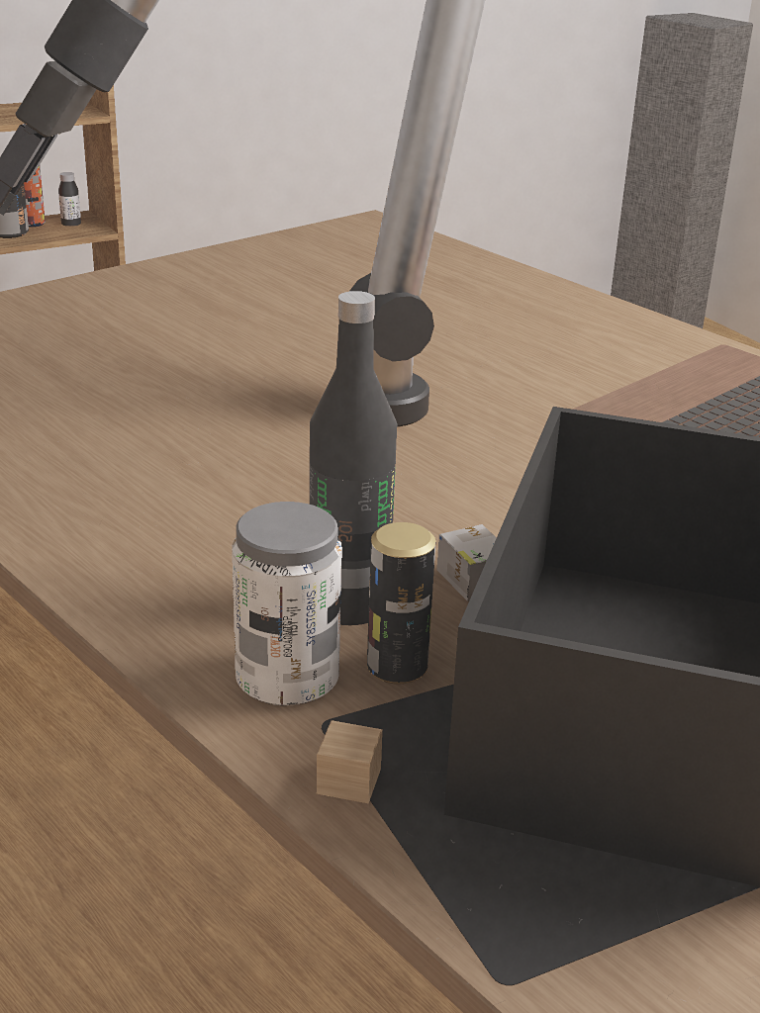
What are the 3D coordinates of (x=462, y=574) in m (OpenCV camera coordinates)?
(0.078, 0.064, 1.208)

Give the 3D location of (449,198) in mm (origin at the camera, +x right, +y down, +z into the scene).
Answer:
(207, -915, 3802)

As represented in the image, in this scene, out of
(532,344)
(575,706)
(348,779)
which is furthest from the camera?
(532,344)

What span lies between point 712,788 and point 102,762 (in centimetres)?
170.2

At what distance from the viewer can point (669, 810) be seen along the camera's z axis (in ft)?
2.935

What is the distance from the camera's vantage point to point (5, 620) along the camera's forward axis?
276.8cm

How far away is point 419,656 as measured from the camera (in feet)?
3.555

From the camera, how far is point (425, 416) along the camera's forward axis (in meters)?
1.562

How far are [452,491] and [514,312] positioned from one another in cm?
57.0

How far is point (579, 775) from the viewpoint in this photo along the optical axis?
90.3cm

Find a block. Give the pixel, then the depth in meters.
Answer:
[348,762], 0.948 meters

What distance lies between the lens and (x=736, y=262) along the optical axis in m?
4.342

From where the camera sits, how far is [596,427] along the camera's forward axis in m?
1.180

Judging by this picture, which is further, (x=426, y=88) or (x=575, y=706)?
(x=426, y=88)

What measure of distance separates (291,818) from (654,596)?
45.1 cm

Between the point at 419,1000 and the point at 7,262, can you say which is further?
the point at 7,262

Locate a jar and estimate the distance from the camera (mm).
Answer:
[287,602], 1007 mm

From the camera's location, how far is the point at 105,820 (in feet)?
7.376

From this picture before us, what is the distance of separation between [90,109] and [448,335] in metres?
1.255
